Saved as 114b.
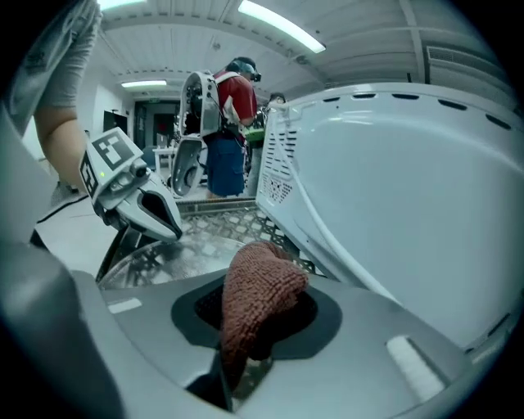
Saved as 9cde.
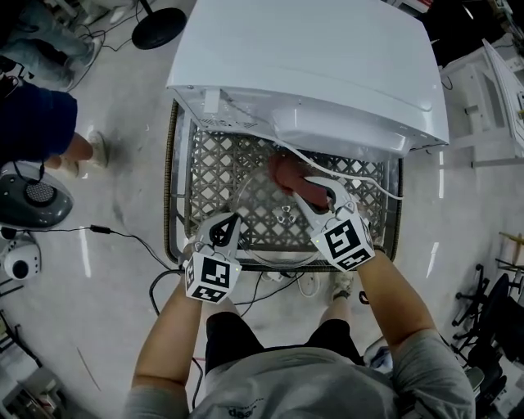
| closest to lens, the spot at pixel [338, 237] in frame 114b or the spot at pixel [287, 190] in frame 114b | The spot at pixel [338, 237] in frame 114b |
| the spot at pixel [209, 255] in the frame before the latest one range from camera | 19 cm |
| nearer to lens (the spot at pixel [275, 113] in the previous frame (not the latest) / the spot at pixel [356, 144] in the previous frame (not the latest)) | The spot at pixel [356, 144] in the previous frame (not the latest) |
